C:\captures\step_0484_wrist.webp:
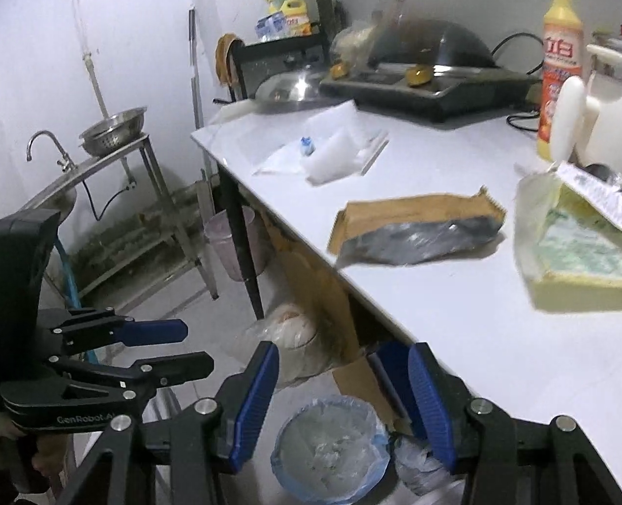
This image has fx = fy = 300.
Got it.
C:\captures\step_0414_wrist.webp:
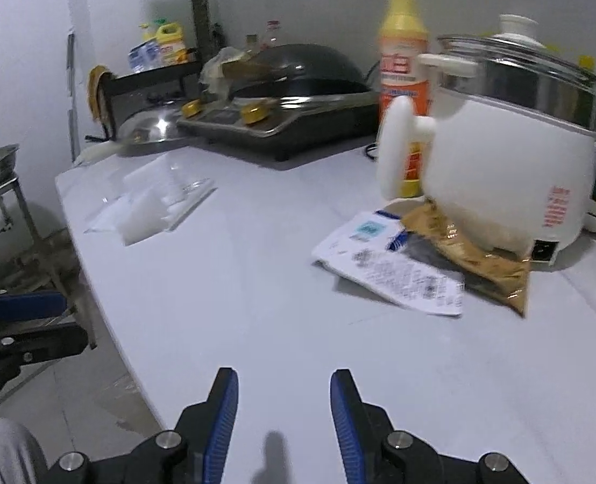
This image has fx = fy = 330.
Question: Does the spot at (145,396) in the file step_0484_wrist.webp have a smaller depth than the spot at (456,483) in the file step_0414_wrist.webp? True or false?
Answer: False

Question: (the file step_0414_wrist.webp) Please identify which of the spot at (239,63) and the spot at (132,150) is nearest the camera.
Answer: The spot at (239,63)

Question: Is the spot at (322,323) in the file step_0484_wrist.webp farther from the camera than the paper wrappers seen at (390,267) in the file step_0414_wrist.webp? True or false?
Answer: True

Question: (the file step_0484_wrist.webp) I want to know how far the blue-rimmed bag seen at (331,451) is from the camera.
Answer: Roughly 0.581 m

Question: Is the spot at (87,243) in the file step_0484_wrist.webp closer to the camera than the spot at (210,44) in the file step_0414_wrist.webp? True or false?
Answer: False

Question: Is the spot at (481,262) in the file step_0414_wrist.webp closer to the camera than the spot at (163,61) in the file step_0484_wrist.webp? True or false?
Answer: True

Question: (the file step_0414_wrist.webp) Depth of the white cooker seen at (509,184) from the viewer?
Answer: Roughly 0.221 m

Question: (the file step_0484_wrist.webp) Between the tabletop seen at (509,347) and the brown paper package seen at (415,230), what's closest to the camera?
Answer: The tabletop

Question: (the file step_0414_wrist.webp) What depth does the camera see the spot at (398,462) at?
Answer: Roughly 0.064 m

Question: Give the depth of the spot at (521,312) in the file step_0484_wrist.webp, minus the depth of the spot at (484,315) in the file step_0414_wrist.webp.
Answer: -0.062 m

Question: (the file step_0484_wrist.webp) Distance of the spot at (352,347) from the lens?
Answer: Roughly 0.831 m

